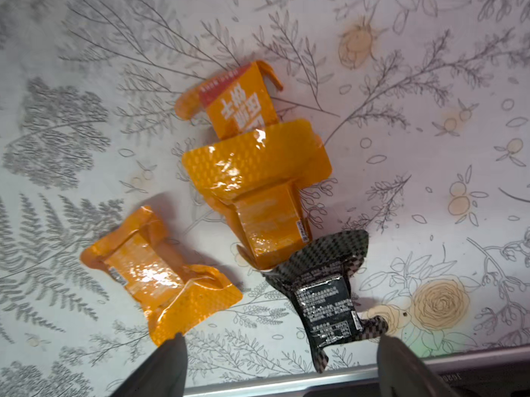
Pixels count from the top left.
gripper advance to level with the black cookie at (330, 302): 59 mm
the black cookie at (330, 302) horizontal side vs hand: right
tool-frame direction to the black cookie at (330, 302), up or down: down
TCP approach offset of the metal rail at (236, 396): 56 mm
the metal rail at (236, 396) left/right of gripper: left
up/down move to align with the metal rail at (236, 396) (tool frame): down 125 mm
